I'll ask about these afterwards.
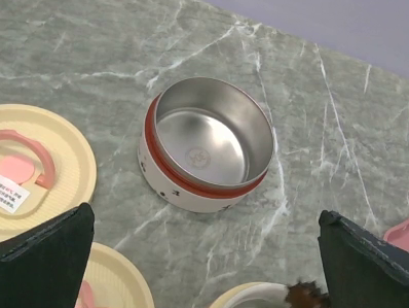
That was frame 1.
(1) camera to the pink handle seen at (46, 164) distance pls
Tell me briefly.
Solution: It's about 30.8 centimeters away.
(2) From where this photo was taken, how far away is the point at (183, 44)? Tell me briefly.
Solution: Looks like 46.0 centimeters.
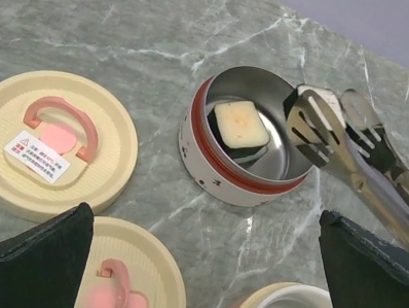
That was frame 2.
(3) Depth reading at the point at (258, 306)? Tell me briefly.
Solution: Roughly 25.5 centimeters from the viewpoint.
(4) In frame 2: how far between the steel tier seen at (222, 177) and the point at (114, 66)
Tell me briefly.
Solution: Approximately 14.4 centimeters.
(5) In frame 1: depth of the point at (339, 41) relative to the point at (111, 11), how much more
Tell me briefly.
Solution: The gap is 11.0 centimeters.
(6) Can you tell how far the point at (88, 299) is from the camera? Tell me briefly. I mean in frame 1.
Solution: That's 27.0 centimeters.
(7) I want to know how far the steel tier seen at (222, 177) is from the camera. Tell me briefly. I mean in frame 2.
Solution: 30.9 centimeters from the camera.
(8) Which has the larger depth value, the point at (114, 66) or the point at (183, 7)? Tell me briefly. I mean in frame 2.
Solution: The point at (183, 7).
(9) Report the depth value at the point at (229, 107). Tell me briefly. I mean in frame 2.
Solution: Maybe 32.1 centimeters.
